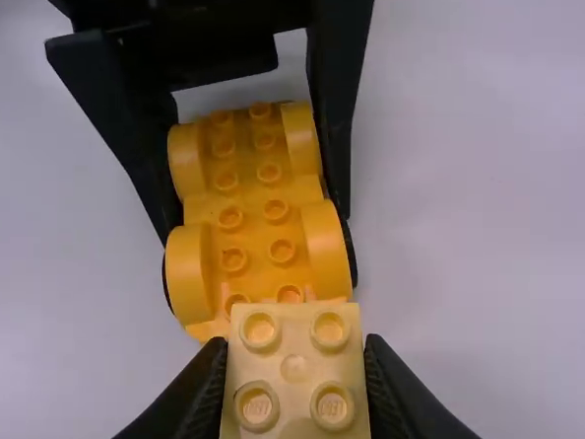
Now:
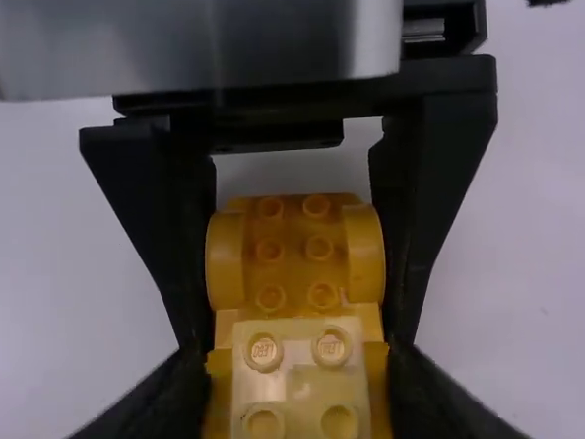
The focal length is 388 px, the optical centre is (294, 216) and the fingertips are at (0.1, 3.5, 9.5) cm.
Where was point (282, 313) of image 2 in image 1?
[237, 191]
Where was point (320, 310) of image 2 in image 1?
[268, 184]
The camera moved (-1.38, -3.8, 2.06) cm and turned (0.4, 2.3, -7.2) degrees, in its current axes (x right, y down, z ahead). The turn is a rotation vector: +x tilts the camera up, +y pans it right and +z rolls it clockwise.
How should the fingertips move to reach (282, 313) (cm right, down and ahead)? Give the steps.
In image 1: (237, 191)
Lens distortion: small
Corrected for the turn = (237, 191) rotated by (-0.4, -2.3, 7.2) degrees = (225, 186)
Shift in y = 186 - 313 = -127 px
Pixels from centre = 186 - 216 = -30 px
Depth = (focal length * move down - pixels from centre * move ahead) / shift = (388 * (-3.8) - (-30) * 2.06) / (-127) = (-1474.4 - (-61.8)) / (-127) = -1412.6 / (-127) = 11.1 cm
Right of the camera = (x - centre x) * depth / focal length = (282 - 294) * 11.1 / 388 = -0.3 cm
Down from the camera = (y - centre y) * depth / focal length = (313 - 216) * 11.1 / 388 = 2.8 cm
From the fingertips = (right, down, depth) - fingertips = (-0.3, 2.8, 11.1) - (0.1, 3.5, 9.5) = (-0.4, -0.7, 1.6) cm
Between the fingers? no
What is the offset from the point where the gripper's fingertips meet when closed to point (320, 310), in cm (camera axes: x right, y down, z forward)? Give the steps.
In image 1: (268, 184)
Lens distortion: small
Corrected for the turn = (268, 184) rotated by (-0.4, -2.3, 7.2) degrees = (256, 183)
Shift in y = 183 - 310 = -127 px
Pixels from centre = 183 - 216 = -33 px
Depth = (focal length * move down - pixels from centre * move ahead) / shift = (388 * (-3.8) - (-33) * 2.06) / (-127) = (-1474.4 - (-67.98)) / (-127) = -1406.42 / (-127) = 11.1 cm
Right of the camera = (x - centre x) * depth / focal length = (320 - 294) * 11.1 / 388 = 0.7 cm
Down from the camera = (y - centre y) * depth / focal length = (310 - 216) * 11.1 / 388 = 2.7 cm
From the fingertips = (right, down, depth) - fingertips = (0.7, 2.7, 11.1) - (0.1, 3.5, 9.5) = (0.6, -0.8, 1.6) cm
Between the fingers? no
